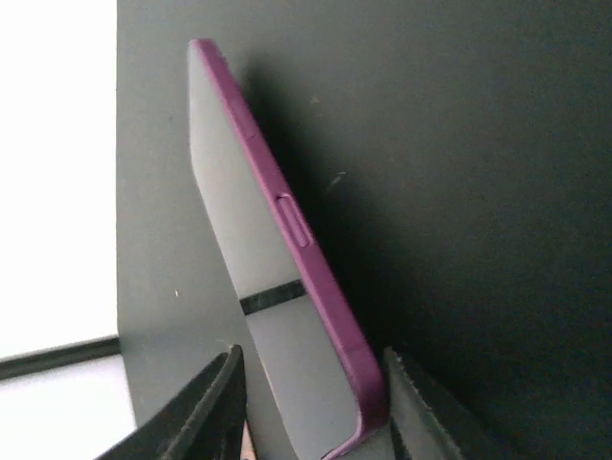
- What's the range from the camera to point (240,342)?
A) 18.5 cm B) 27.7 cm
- A)
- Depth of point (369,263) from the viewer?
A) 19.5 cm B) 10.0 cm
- B)
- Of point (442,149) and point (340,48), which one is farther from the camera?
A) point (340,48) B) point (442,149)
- A)
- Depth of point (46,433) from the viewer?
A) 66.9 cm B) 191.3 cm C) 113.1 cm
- A)
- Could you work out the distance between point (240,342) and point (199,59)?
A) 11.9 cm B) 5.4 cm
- A)
